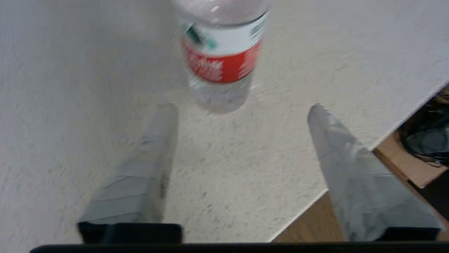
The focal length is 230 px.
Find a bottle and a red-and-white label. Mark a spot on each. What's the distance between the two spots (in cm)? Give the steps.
Bottle: at (220, 23), depth ≈ 12.9 cm
Red-and-white label: at (220, 49), depth ≈ 14.6 cm
Difference in the image plane ≈ 0.9 cm
Depth difference = 14.6 - 12.9 = 1.7 cm
Total distance = sqrt(difference in the image plane^2 + depth difference^2) = sqrt(0.9^2 + 1.7^2) = 1.9 cm
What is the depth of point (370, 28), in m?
0.30
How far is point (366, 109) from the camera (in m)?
0.25
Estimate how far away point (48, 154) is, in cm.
21.2
